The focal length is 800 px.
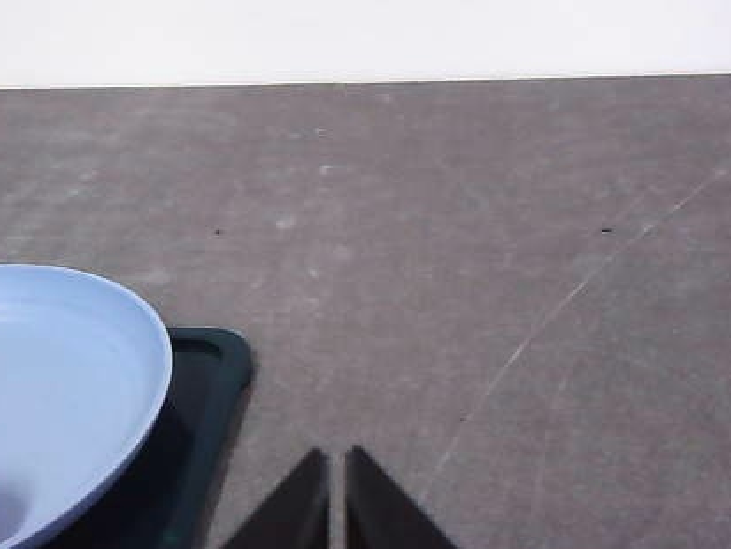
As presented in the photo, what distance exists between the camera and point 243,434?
1.052 ft

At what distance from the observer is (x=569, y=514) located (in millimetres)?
283

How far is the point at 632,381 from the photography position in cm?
34.5

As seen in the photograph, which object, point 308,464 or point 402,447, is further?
point 402,447

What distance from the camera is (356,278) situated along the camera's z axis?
0.422m

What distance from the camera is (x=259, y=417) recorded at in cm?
32.9

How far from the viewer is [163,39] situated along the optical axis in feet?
2.278

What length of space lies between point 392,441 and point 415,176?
257mm

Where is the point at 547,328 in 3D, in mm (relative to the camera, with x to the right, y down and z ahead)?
(86, 25, 380)

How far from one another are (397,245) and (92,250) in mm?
175

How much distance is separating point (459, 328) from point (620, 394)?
3.11 inches

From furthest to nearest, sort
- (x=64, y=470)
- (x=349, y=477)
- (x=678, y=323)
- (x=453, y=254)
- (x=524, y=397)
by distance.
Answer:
(x=453, y=254) > (x=678, y=323) > (x=524, y=397) > (x=64, y=470) > (x=349, y=477)

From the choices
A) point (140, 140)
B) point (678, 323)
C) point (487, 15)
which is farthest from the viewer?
point (487, 15)

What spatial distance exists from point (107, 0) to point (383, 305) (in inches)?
17.26

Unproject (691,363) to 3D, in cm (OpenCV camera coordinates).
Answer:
(14.1, 3.9, 35.5)

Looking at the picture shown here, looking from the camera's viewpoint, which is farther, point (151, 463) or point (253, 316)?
point (253, 316)

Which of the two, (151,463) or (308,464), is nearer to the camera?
(308,464)

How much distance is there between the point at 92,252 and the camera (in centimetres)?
45.4

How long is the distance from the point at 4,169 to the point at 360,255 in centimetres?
28.6

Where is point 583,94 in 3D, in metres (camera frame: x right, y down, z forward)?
(0.178, -0.147, 0.665)

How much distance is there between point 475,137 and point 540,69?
5.94 inches

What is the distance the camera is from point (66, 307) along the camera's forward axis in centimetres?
36.7

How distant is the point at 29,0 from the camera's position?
680 mm
